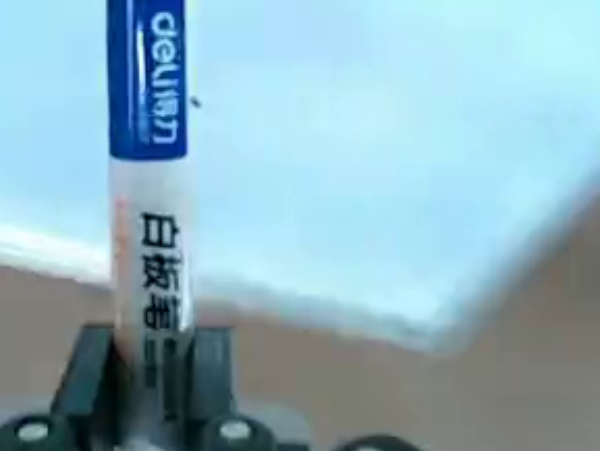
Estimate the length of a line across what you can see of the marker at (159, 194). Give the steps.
Real size: about 1.3 cm
Edge pixels: (112, 196), (186, 194)
Size in pixels = sqrt((186 - 112)^2 + (196 - 194)^2) = 74 px
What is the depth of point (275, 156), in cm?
42.7
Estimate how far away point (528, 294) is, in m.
0.59
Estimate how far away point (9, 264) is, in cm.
42.5
